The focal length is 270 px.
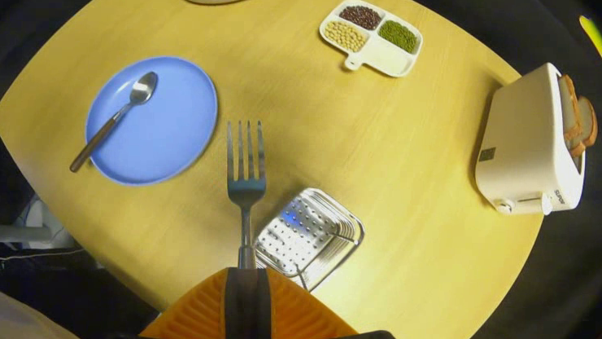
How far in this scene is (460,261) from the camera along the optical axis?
0.32 metres

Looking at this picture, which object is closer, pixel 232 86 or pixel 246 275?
pixel 246 275

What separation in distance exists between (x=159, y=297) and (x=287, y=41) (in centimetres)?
45.5

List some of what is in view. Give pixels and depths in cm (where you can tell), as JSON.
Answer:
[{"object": "metal fork", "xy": [246, 187]}, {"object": "metal spoon", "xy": [115, 119], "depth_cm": 29.3}, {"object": "wooden table", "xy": [358, 134], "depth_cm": 34.2}, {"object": "blue plate", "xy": [167, 125], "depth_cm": 31.4}, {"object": "white toaster", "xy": [529, 150]}, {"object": "wire cutlery holder", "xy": [307, 235]}]

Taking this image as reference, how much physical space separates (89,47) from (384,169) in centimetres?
56.6

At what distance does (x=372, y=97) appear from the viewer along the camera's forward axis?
35.9cm

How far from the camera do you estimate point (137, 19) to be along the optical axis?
0.36 meters

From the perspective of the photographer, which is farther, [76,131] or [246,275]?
[76,131]

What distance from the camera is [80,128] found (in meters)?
0.30

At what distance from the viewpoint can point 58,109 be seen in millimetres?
303

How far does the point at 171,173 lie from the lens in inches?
11.32

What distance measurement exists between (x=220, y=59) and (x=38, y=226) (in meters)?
1.33

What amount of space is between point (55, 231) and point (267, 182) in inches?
48.50

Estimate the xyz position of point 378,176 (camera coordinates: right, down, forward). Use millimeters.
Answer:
(100, 10, 331)

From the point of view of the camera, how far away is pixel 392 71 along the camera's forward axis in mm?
360

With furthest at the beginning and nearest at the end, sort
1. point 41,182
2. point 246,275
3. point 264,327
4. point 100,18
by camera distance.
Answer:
point 100,18 → point 41,182 → point 246,275 → point 264,327

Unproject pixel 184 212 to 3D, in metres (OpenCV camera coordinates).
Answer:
(-0.138, 0.060, 0.294)

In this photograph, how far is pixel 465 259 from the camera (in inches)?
12.56
